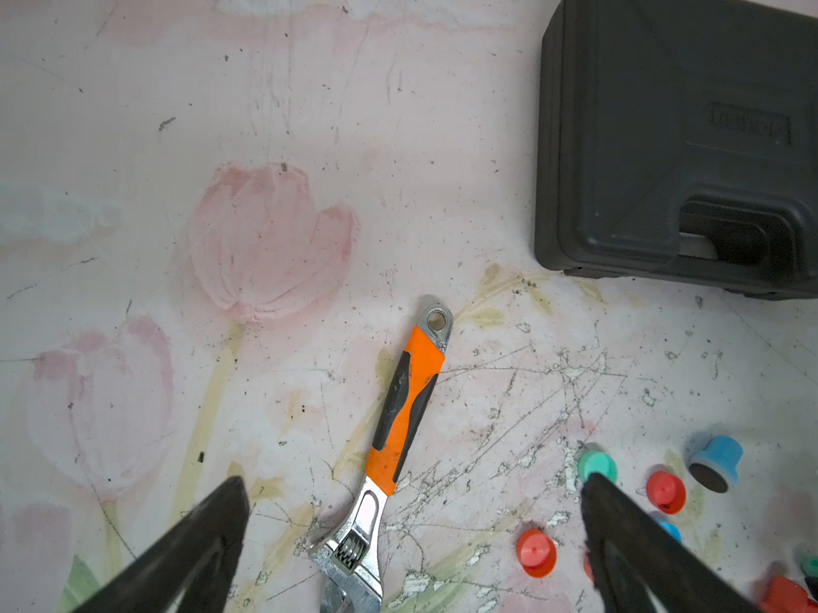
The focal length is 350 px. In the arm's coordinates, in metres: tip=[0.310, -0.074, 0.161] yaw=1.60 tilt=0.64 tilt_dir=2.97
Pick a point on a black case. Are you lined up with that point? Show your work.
Black case: pixel (708, 125)
Spot straight below the gripper: (386, 417)
Gap right in the image ≈ 0.201 m
Gap up in the image ≈ 0.171 m
Image right, in the arm's axes = (cos(yaw), sin(yaw)) = (cos(1.60), sin(1.60)) = (-0.029, 1.000)
Image up, in the arm's axes = (-sin(yaw), cos(yaw)) = (-1.000, -0.029)
Move = gap right · image right + gap up · image up = 0.201 · (-0.029, 1.000) + 0.171 · (-1.000, -0.029) = (-0.177, 0.196) m
New position = tip + move = (0.310, -0.074) + (-0.177, 0.196) = (0.133, 0.122) m
Distance to move = √((-0.177)² + 0.196²) = 0.264 m
Lined up (within 0.02 m)? 0.264 ≥ 0.02, so no
